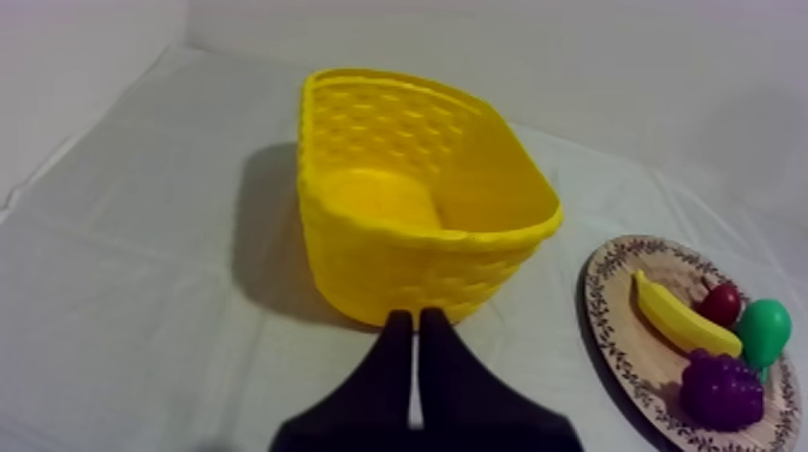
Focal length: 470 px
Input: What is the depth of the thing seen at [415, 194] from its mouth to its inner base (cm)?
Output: 11.2
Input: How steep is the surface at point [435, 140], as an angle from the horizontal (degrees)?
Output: 80
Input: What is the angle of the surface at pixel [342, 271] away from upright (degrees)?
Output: 10
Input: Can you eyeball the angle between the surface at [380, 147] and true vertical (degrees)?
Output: 10
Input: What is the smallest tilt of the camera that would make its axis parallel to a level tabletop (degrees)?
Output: 39
